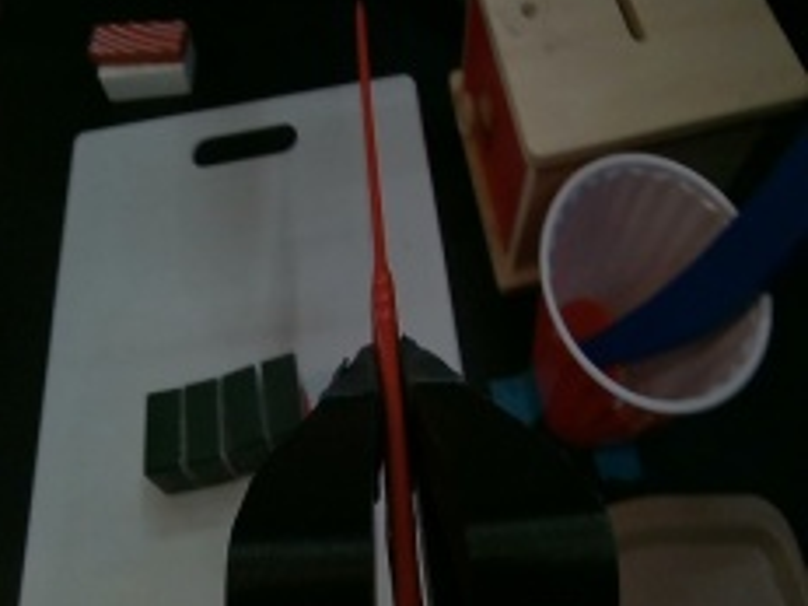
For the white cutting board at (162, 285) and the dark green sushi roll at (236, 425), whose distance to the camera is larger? The white cutting board
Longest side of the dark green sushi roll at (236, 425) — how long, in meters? 0.093 meters
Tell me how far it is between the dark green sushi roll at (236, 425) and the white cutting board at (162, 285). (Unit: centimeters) 13.0 centimeters
